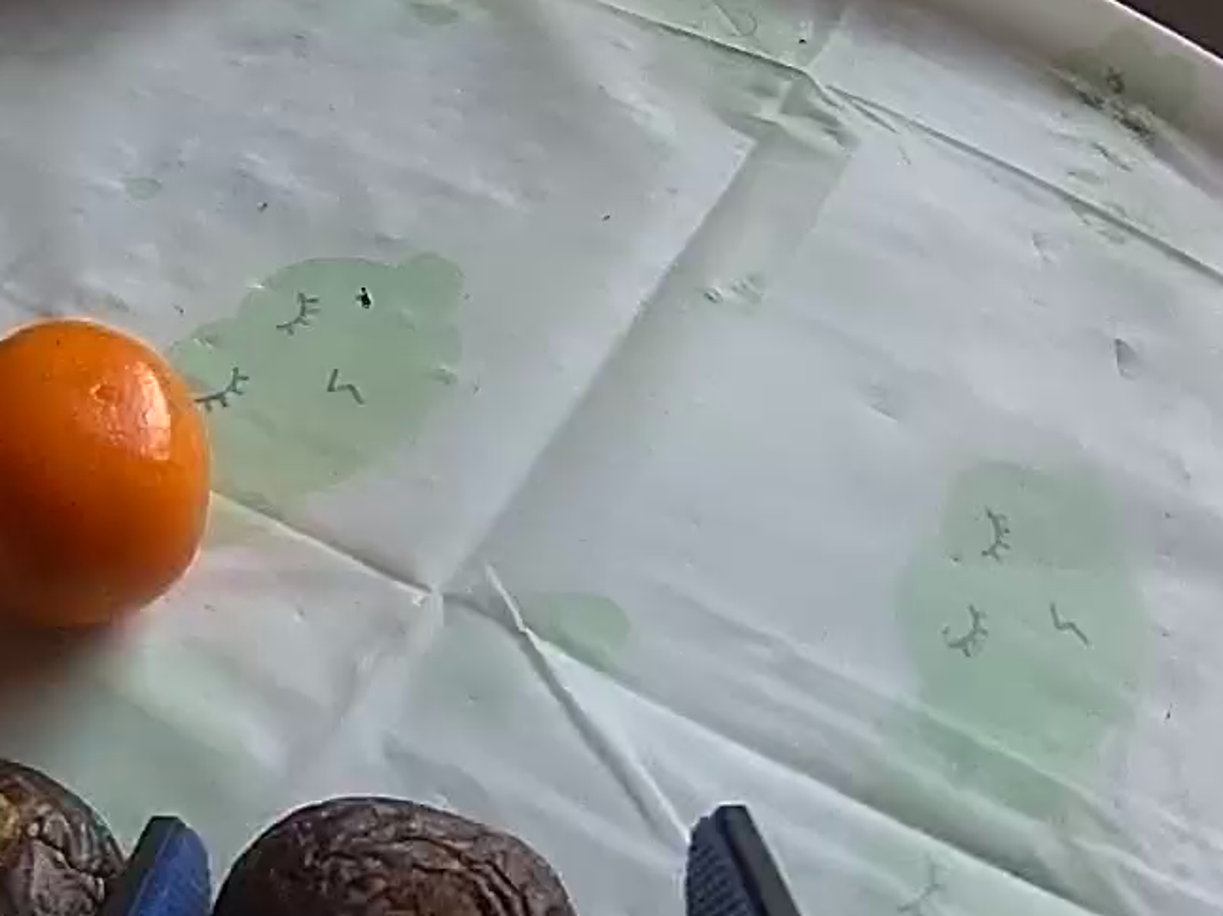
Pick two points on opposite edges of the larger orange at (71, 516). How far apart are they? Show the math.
Real size: about 3.9 cm
Edge pixels: (71, 320), (71, 625)
Size in pixels = 625 - 320 = 305 px
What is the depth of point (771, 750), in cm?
14.9
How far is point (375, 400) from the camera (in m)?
0.183
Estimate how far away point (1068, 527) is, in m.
0.180
